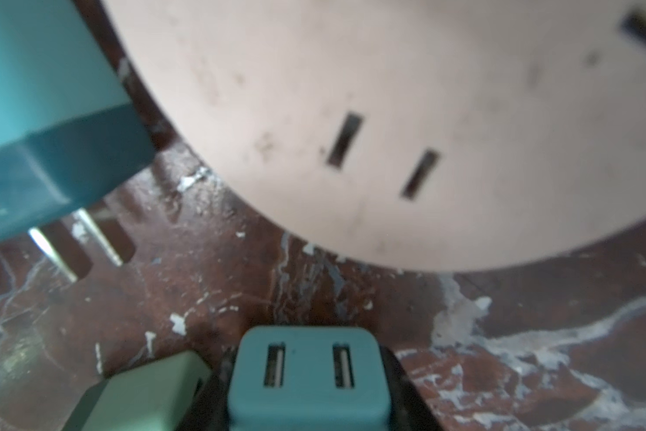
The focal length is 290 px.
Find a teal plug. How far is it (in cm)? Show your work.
Position in the image: (307, 393)
Edge pixels: (229, 389), (388, 389)
Apparent size = 388 − 229 = 159 px
Actual size ≈ 3.9 cm
Depth = focal length × actual size / apparent size = 290 × 3.9 / 159 = 7.1 cm
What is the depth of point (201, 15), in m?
0.036
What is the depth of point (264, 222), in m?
0.082
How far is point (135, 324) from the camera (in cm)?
9.8
